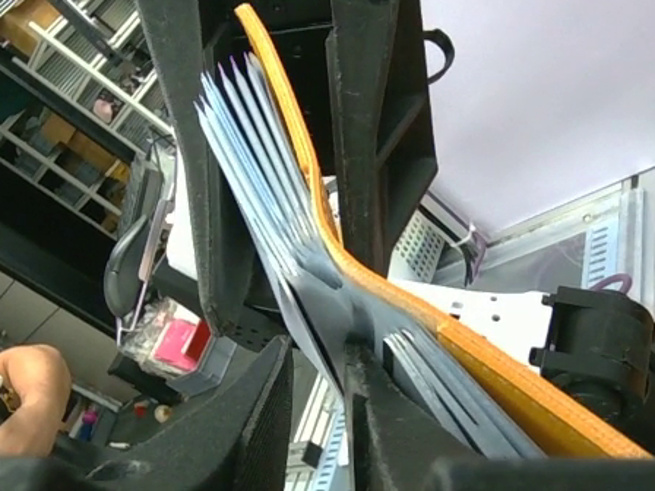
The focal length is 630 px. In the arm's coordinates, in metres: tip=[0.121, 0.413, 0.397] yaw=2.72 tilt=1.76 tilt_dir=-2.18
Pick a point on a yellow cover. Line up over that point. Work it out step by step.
Yellow cover: pixel (562, 425)
Where the gripper would land: below the picture
Offset right in the picture: about 0.044 m
Offset up in the picture: about -0.043 m (as if seen from straight overhead; perspective puts the point's pixel above the landing spot)
Picture right, in the arm's axes = (cos(yaw), sin(yaw)) = (cos(2.72), sin(2.72)) = (-0.912, 0.409)
Picture up, in the arm's axes = (-sin(yaw), cos(yaw)) = (-0.409, -0.912)
Move = offset right * picture right + offset up * picture up = 0.044 * (-0.912, 0.409) + (-0.043) * (-0.409, -0.912) = (-0.023, 0.057) m
Target = tip + move = (0.121, 0.413) + (-0.023, 0.057) = (0.098, 0.470) m
Distance to move = sqrt((-0.023)^2 + 0.057^2) = 0.061 m
Lined up before the move (within 0.02 m)? 0.061 >= 0.02, so no
